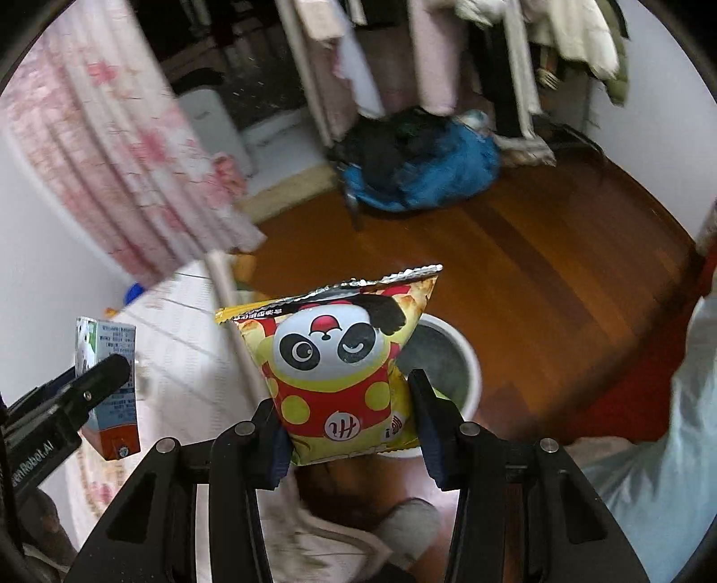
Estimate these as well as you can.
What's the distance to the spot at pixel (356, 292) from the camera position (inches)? 3.7
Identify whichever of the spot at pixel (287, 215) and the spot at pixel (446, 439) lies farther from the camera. spot at pixel (287, 215)
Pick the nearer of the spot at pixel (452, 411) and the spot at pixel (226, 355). spot at pixel (452, 411)
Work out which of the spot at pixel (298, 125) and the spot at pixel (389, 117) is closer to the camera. spot at pixel (389, 117)
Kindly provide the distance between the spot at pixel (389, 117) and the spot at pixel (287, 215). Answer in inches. 24.2
